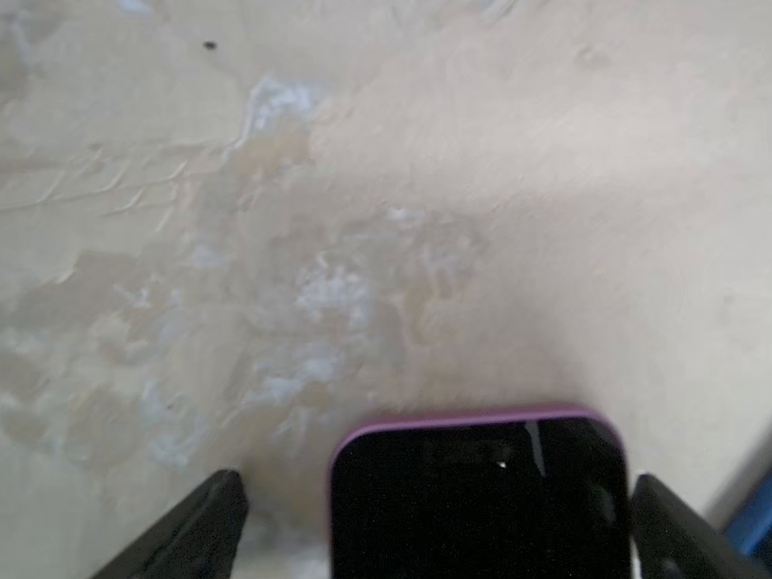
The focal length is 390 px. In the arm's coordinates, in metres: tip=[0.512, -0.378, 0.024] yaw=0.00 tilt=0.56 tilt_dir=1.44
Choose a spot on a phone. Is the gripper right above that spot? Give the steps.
Phone: at (479, 514)
Where the gripper would land: (443, 493)
Gap right in the picture ≈ 0.007 m
Gap up in the picture ≈ -0.002 m
Picture right, in the arm's axes = (cos(yaw), sin(yaw)) = (cos(0.00), sin(0.00)) = (1.000, 0.000)
Picture up, in the arm's axes = (-sin(yaw), cos(yaw)) = (0.000, 1.000)
Move = gap right * picture right + gap up * picture up = 0.007 * (1.000, 0.000) + (-0.002) * (0.000, 1.000) = (0.007, -0.002) m
New position = tip + move = (0.512, -0.378) + (0.007, -0.002) = (0.519, -0.380) m
Distance to move = sqrt(0.007^2 + (-0.002)^2) = 0.007 m
Lined up (within 0.02 m)? 0.007 < 0.02, so yes
